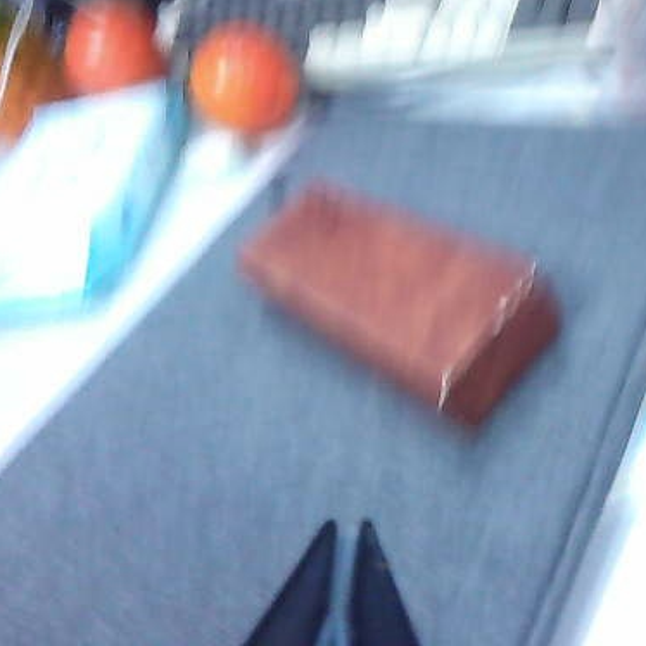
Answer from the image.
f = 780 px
**What width must the gripper clear to close on the case? Give it in inches. Digits only.**
2.6

